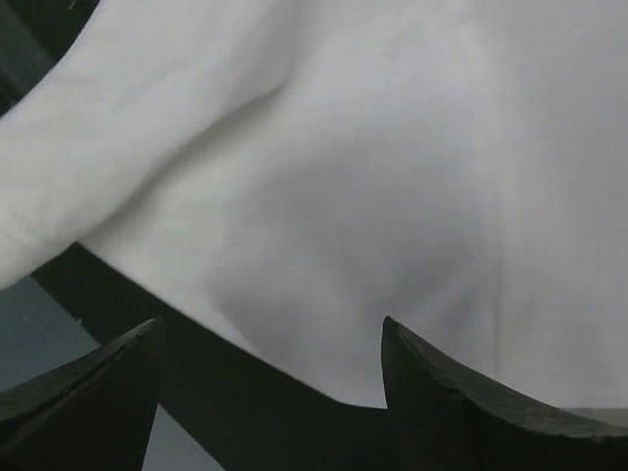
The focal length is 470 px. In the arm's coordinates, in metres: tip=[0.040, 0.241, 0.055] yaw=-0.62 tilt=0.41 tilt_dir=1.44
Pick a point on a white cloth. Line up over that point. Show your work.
White cloth: at (308, 165)
Spot straight below the gripper: (295, 271)
Error right in the picture ~ 0.004 m
Error up in the picture ~ 0.041 m
Picture right, in the arm's axes = (cos(yaw), sin(yaw)) = (cos(-0.62), sin(-0.62)) = (0.814, -0.581)
Picture up, in the arm's axes = (-sin(yaw), cos(yaw)) = (0.581, 0.814)
Move = error right * picture right + error up * picture up = 0.004 * (0.814, -0.581) + 0.041 * (0.581, 0.814) = (0.027, 0.031) m
Goal = tip + move = (0.040, 0.241) + (0.027, 0.031) = (0.067, 0.272) m
Distance to move = sqrt(0.027**2 + 0.031**2) = 0.041 m
Already lined up (within 0.02 m)? 0.041 >= 0.02, so no
